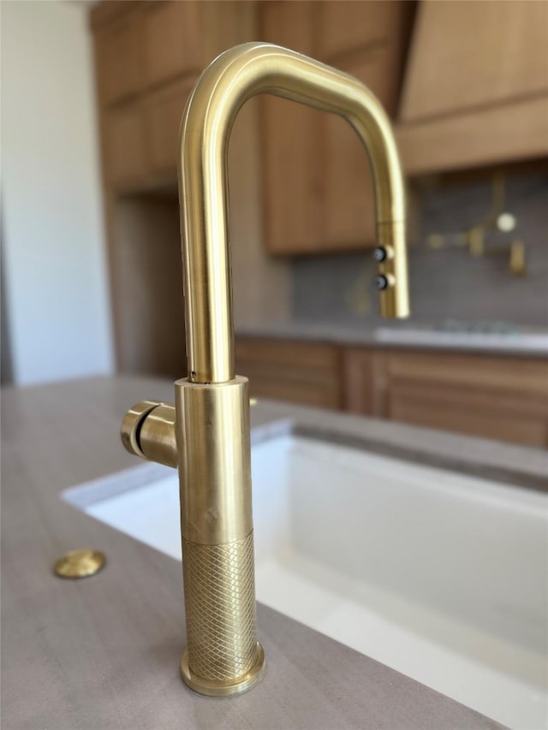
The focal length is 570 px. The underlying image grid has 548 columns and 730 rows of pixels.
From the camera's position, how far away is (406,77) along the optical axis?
197 centimetres

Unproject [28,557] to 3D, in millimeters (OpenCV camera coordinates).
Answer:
(-204, 160, 473)

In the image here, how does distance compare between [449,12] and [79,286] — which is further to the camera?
[79,286]

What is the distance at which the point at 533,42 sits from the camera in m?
0.50

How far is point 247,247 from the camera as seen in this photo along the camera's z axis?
2.03 metres

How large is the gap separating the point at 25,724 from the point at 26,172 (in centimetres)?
81

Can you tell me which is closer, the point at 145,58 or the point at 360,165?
the point at 145,58

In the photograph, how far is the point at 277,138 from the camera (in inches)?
91.6

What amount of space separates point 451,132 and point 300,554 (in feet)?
5.77

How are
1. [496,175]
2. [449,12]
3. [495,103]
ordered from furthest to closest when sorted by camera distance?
[496,175] → [495,103] → [449,12]

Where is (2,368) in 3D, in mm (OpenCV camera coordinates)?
(-942, 12, 1970)

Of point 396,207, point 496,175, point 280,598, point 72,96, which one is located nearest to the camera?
point 396,207

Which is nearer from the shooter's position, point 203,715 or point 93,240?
point 203,715

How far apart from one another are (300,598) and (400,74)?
1966 mm

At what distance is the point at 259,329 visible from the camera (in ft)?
8.22

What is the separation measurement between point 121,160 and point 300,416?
200 cm

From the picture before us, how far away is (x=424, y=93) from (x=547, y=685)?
6.32ft

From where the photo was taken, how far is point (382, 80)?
205cm

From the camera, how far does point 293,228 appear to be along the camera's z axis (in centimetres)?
261

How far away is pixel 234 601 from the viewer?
290mm

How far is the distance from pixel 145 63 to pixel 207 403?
1.03 m

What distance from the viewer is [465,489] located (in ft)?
2.08

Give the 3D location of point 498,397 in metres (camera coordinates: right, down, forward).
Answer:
(0.71, 0.10, 1.80)
